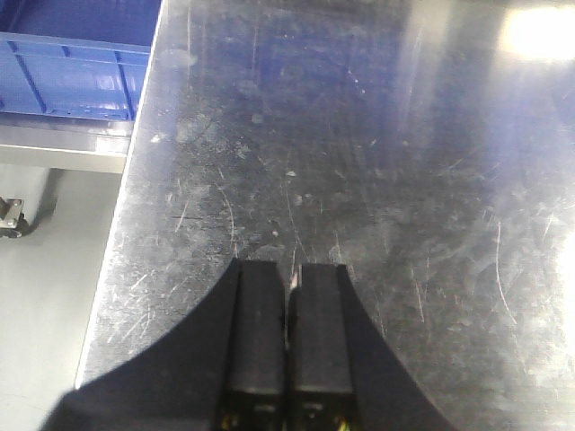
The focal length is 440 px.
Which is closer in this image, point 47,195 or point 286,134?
point 286,134

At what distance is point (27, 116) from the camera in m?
0.724

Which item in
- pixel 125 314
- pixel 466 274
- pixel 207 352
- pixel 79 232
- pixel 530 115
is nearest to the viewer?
pixel 207 352

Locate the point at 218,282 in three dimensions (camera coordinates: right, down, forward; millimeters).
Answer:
(-13, 20, 100)

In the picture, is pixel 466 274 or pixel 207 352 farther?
pixel 466 274

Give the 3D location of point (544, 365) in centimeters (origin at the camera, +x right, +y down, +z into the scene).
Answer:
(14.0, 9.0, 23.1)

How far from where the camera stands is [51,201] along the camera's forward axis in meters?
1.107

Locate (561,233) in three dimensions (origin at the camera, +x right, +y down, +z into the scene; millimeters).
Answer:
(174, 25, 272)

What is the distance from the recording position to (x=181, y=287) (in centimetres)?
23.3

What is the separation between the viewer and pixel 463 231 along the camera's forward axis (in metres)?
0.265

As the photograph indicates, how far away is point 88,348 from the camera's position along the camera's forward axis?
0.215 meters

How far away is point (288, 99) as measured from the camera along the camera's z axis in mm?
302

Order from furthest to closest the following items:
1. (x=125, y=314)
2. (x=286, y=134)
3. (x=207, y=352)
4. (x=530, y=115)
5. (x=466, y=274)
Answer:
1. (x=530, y=115)
2. (x=286, y=134)
3. (x=466, y=274)
4. (x=125, y=314)
5. (x=207, y=352)

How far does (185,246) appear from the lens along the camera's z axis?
244 mm

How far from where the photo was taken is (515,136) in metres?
0.306

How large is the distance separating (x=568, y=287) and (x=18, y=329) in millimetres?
1044

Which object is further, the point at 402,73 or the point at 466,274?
the point at 402,73

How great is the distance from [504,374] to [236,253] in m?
0.151

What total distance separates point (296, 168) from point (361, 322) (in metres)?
0.190

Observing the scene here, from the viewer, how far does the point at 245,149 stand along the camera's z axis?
279mm

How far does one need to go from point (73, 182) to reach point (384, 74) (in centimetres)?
100.6
